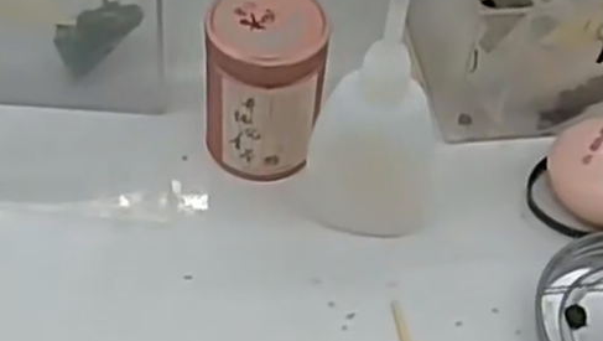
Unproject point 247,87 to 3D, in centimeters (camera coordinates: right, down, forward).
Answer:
(-2.0, -2.9, 33.6)

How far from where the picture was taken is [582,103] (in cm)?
38.8

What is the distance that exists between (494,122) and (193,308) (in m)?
0.146

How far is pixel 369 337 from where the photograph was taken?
0.331 meters

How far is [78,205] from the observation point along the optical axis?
0.364 metres

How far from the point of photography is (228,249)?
351 mm

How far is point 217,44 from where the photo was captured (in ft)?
1.084

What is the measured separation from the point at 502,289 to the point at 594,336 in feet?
0.115

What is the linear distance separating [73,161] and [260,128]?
8.3 cm

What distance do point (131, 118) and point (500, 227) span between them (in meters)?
0.156

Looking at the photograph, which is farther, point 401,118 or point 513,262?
point 513,262

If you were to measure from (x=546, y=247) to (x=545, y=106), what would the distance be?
65 millimetres

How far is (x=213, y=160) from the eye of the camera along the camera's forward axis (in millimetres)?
376

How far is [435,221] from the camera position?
366 millimetres

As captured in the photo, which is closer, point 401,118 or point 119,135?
point 401,118

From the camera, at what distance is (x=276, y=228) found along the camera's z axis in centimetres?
35.8

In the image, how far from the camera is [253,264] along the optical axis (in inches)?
13.68

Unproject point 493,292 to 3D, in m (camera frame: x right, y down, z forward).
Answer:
(0.069, 0.044, 0.346)

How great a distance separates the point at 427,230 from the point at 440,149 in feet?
0.140

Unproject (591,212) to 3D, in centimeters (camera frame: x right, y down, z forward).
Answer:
(10.8, 1.6, 36.0)
